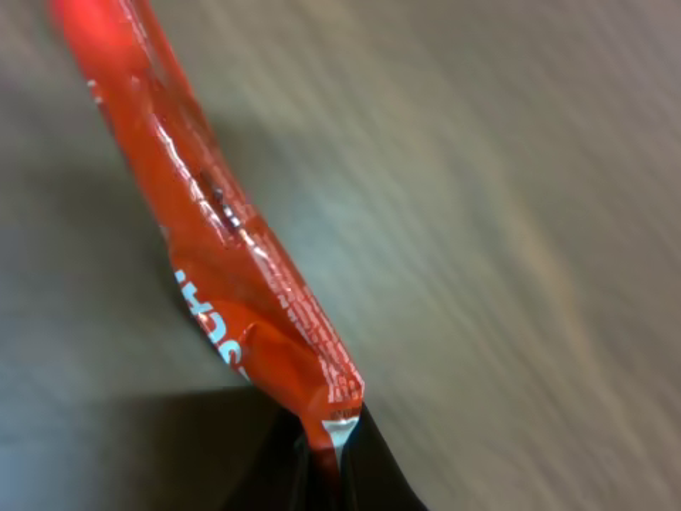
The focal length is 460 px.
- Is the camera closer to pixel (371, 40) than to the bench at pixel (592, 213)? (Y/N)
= Y
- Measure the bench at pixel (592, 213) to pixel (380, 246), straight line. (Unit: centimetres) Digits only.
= 6
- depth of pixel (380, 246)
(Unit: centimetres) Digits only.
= 10
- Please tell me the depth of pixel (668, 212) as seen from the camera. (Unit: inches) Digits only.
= 5
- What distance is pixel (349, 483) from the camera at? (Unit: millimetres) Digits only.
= 62
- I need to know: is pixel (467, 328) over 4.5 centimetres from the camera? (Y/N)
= Y
